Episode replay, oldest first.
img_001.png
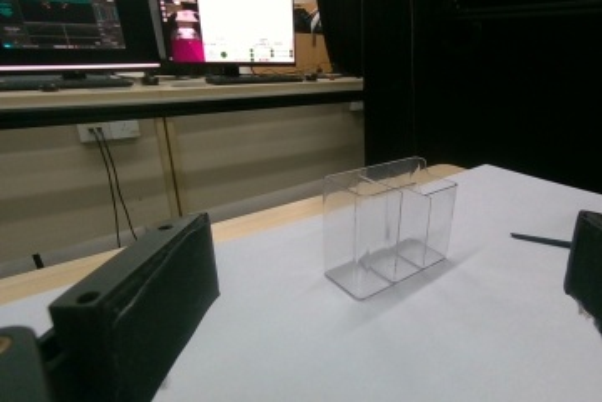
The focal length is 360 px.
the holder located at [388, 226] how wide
~13.7 centimetres
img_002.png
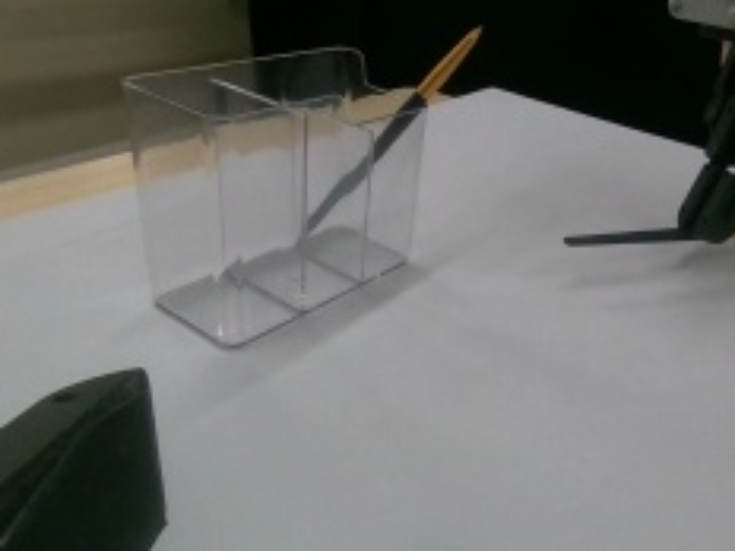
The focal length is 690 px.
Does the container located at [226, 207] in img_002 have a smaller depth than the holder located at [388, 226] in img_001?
yep
